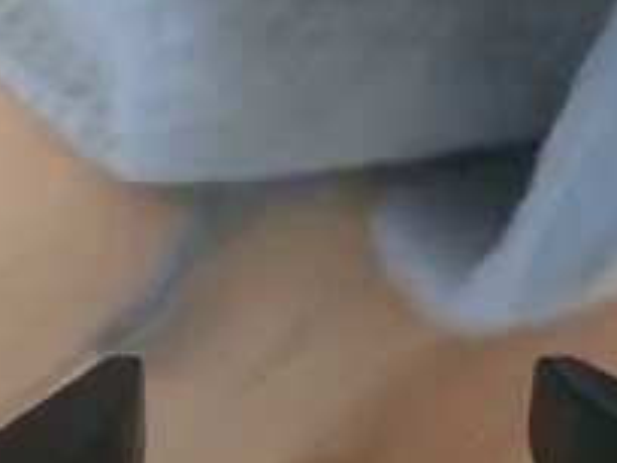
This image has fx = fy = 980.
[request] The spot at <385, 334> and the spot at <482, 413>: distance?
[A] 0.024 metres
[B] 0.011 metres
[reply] A
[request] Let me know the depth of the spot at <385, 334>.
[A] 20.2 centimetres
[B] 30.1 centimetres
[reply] A
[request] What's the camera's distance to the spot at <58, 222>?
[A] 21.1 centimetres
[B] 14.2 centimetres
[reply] A
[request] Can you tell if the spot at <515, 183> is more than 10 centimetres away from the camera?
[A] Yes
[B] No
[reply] A
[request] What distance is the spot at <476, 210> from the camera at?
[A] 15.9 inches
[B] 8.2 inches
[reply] B
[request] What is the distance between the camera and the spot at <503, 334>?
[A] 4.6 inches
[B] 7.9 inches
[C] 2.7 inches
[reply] B
